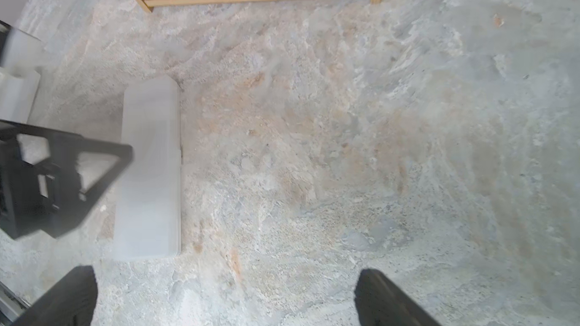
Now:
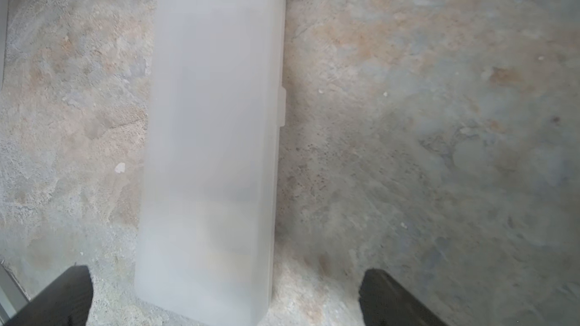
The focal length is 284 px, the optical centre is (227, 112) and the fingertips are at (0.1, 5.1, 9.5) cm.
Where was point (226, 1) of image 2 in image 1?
[152, 117]
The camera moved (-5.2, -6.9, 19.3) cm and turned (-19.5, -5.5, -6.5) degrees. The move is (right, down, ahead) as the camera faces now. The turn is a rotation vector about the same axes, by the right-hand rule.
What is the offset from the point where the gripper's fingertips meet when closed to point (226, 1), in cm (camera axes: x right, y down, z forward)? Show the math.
Match in image 1: (152, 117)
Lens distortion: small
Without the rotation = (152, 117) rotated by (19.5, 5.5, 6.5) degrees = (183, 11)
Disparity in x = 183 - 226 = -43 px
Pixels from centre = 183 - 227 = -44 px
Depth = (focal length × move right - pixels from centre × move ahead) / disparity = (284 × (-5.2) - (-44) × 19.3) / (-43) = (-1476.8 - (-849.2)) / (-43) = -627.6 / (-43) = 14.6 cm
Right of the camera ≈ 0.0 cm
Down from the camera ≈ -5.4 cm
From the fingertips = (right, down, depth) - fingertips = (0.0, -5.4, 14.6) - (0.1, 5.1, 9.5) = (-0.1, -10.5, 5.1) cm
Between the fingers? no
